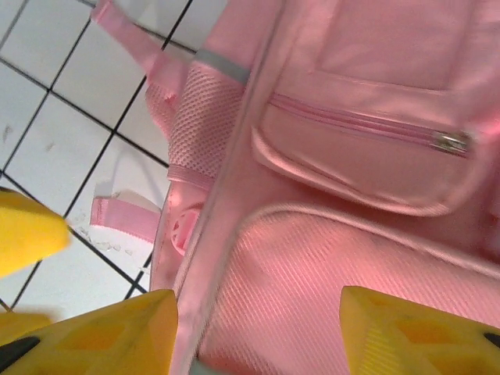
To centre the loose pink strap at pixel (125, 215) by trimming the frame, which side should I trim, left or right? -> Right.
If they were exactly equal in size, which would fill more of the frame: the loose pink strap at pixel (125, 215) or the zip pocket at pixel (368, 133)? -> The zip pocket.
If the zip pocket at pixel (368, 133) and the loose pink strap at pixel (125, 215) were lined up directly in front of the lens without changing how far each is from it, which would stay fully visible, the zip pocket at pixel (368, 133) or the loose pink strap at pixel (125, 215)? -> The zip pocket.
From the camera's viewpoint, would 'go right of the zip pocket at pixel (368, 133)' be a good hint for finding the loose pink strap at pixel (125, 215)? -> No.
Pushing the zip pocket at pixel (368, 133) from its left side in the image, would it travel toward the middle or the edge of the photo? -> The edge.
